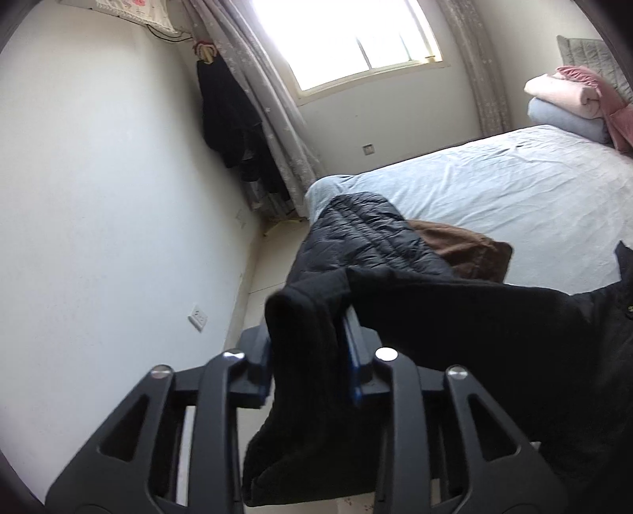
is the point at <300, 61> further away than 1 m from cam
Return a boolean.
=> true
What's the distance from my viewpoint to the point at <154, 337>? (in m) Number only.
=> 0.677
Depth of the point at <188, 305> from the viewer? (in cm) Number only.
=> 89.3
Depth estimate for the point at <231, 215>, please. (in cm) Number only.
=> 142.0
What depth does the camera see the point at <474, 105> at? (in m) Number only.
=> 1.444
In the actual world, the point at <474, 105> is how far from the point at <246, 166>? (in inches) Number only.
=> 77.5
